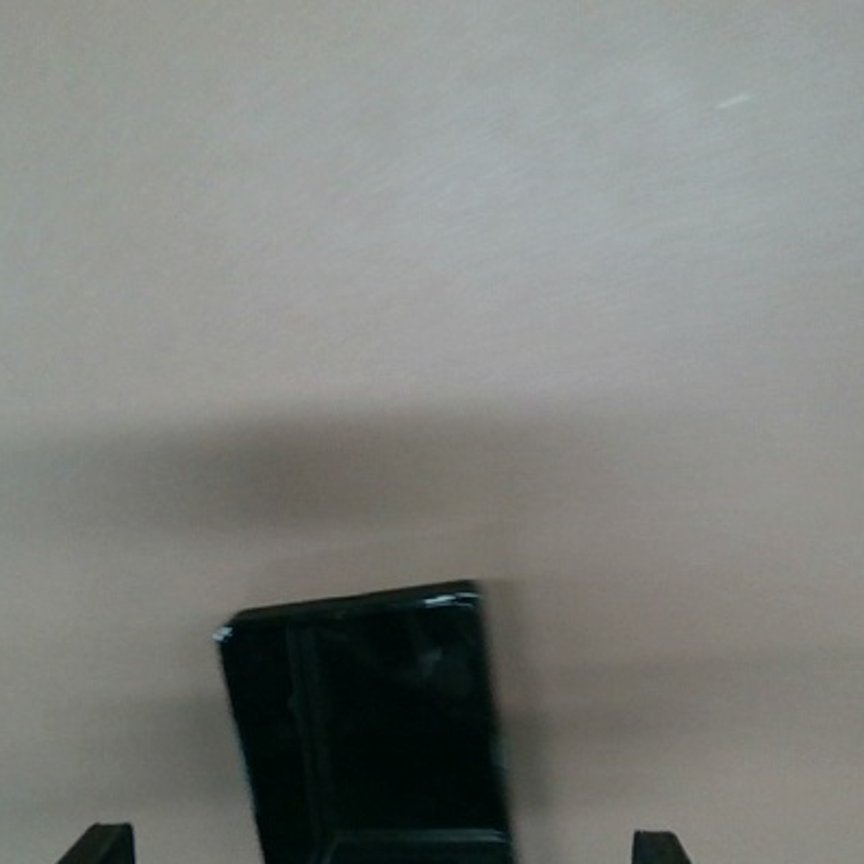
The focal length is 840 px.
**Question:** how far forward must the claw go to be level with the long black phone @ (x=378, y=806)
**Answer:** I'd say 6.1 centimeters.

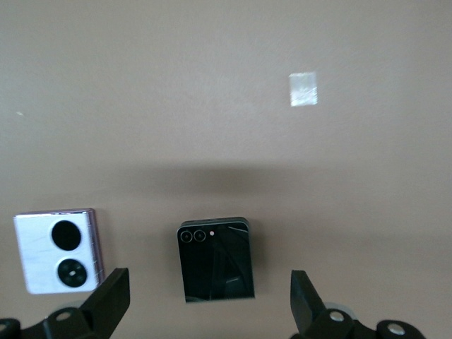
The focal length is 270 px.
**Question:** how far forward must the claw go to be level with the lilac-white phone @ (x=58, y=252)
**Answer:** I'd say 10.8 centimeters.

